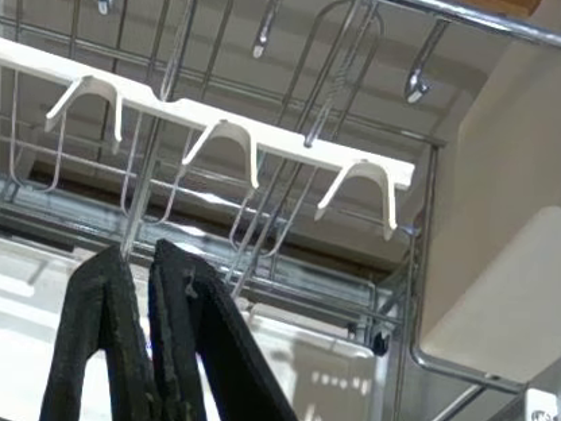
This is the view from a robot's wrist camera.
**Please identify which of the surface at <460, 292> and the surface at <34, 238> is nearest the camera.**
the surface at <460, 292>

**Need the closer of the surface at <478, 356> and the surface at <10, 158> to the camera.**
the surface at <478, 356>

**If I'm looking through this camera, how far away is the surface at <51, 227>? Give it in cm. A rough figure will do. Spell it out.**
seventy-three centimetres

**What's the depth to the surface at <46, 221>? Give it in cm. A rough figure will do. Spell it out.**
seventy-three centimetres

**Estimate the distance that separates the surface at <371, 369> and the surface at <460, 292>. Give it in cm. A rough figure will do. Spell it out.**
forty centimetres

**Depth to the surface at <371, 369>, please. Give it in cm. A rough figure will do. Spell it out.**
eighty-two centimetres

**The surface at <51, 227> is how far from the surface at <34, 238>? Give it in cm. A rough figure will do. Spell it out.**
two centimetres

